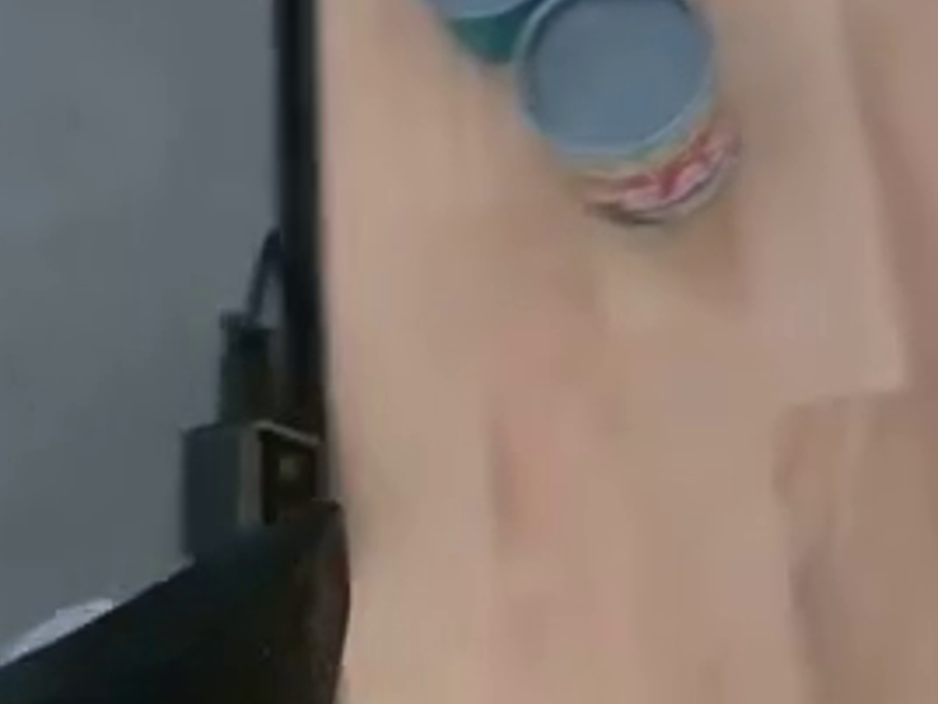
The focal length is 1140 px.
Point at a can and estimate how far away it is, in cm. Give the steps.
Pixel: (621, 57)
Endpoints: (534, 122), (711, 80)
Size in the image = √((711 − 534)² + (122 − 80)²) = 182 px
True size ≈ 5.5 cm
Depth = focal length × true size / size in the image = 1140 × 5.5 / 182 = 34.5 cm
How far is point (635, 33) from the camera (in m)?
0.349
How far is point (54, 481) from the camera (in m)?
1.385
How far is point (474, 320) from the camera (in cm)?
39.1
